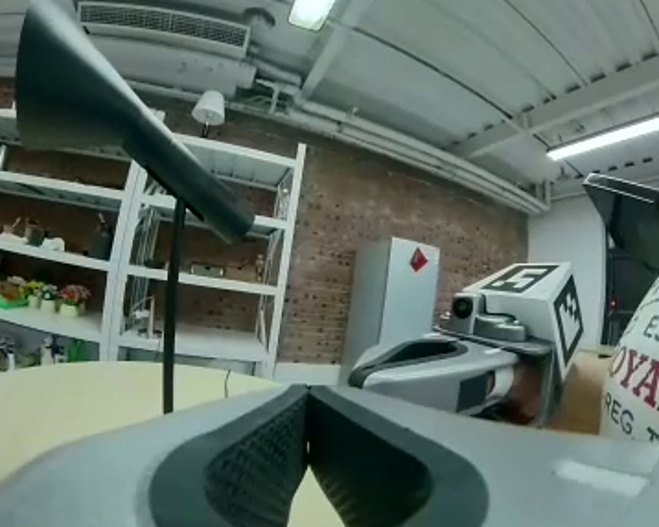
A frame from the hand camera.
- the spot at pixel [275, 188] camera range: 7.4 feet.
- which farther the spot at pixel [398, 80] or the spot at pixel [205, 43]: The spot at pixel [398, 80].
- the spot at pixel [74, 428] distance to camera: 1.2 feet.
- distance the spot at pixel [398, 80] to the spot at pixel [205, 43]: 5.0 feet.
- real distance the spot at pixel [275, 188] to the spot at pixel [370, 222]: 3.2 feet.
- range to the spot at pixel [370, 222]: 8.8 feet.
